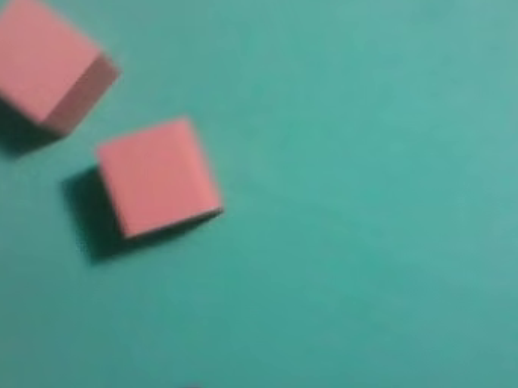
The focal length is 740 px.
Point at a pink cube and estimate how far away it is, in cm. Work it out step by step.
Pixel: (31, 58)
Endpoints: (11, 105), (73, 25)
Apparent span = √((73 - 11)² + (105 - 25)²) = 101 px
True span ≈ 3.1 cm
Distance from the camera = focal length · true span / apparent span = 740 · 3.1 / 101 = 22.7 cm
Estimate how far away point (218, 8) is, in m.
0.26
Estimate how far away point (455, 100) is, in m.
0.26
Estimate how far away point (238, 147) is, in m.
0.26
